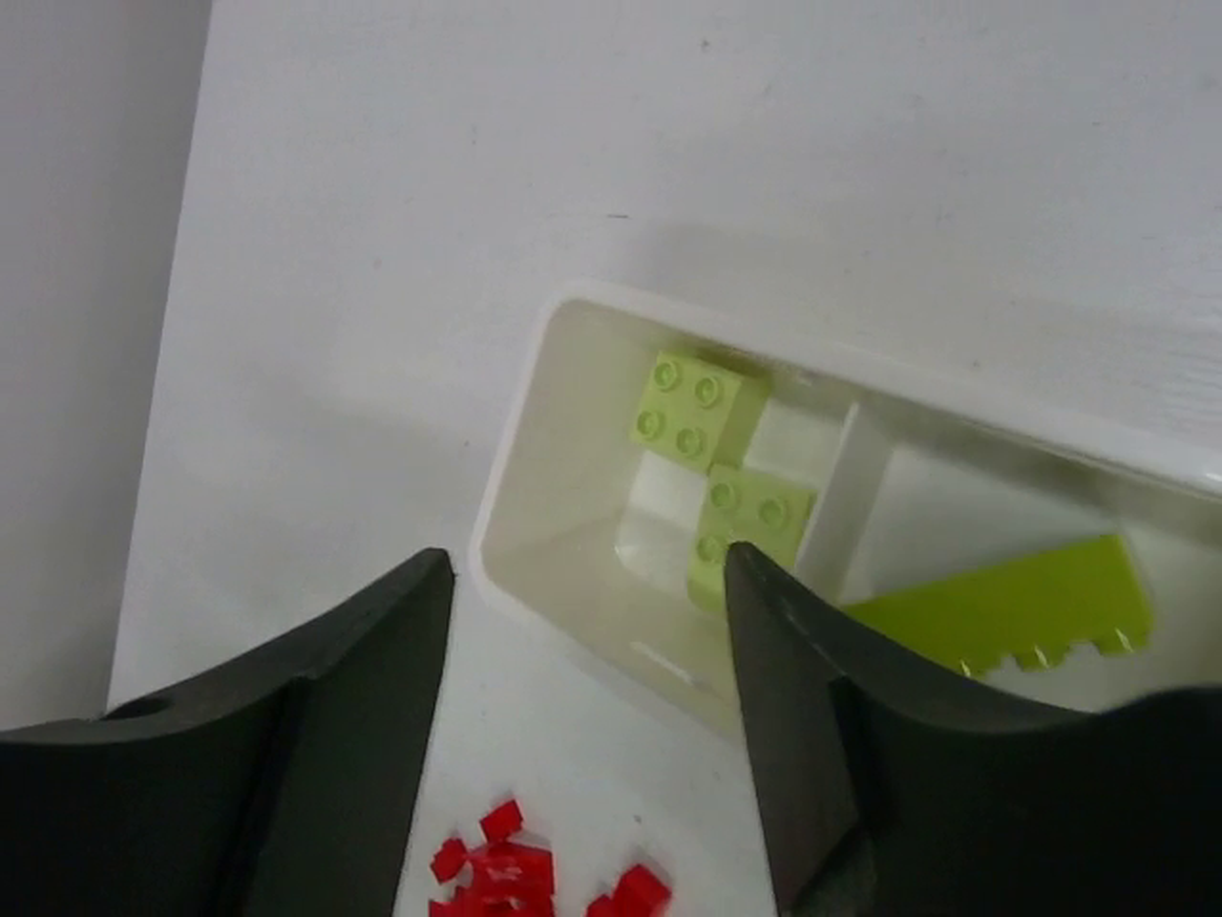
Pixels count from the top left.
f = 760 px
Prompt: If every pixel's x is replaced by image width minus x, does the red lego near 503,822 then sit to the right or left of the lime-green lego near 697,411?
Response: Right

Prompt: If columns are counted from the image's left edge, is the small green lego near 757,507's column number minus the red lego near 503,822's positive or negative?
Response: Positive

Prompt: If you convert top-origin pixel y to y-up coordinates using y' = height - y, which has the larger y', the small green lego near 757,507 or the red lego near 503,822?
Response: The small green lego

